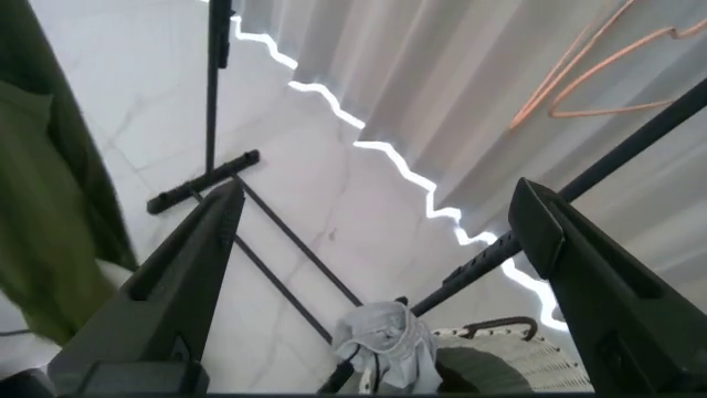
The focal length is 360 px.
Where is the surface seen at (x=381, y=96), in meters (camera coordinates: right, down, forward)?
(0.123, -0.390, 1.361)

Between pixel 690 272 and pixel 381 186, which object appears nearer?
pixel 690 272

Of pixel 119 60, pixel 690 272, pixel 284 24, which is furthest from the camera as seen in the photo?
pixel 284 24

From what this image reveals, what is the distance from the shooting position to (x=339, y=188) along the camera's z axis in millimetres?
1342

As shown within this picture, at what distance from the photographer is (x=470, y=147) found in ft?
4.16

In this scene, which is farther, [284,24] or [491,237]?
[284,24]

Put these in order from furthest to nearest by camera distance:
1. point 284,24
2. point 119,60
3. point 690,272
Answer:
point 284,24, point 119,60, point 690,272

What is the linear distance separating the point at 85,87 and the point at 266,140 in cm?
64.9

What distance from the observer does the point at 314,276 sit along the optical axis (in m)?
1.10

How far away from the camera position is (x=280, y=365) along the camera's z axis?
3.070ft

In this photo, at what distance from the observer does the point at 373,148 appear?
1.52 m

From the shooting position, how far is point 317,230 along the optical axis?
3.945ft

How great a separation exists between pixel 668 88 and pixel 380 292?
92.2cm

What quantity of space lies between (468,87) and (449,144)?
0.23m

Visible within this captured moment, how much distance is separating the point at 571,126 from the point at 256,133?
3.463ft

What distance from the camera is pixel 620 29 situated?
838 mm

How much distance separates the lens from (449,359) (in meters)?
0.86

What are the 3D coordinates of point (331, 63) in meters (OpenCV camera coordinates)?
(-0.075, -0.581, 1.529)

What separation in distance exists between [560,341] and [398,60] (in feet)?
3.77

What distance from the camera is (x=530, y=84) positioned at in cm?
102.3

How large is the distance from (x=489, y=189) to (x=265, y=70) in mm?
1088

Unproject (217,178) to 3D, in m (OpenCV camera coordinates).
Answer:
(-0.436, -0.067, 1.173)

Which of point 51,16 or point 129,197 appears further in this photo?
point 51,16
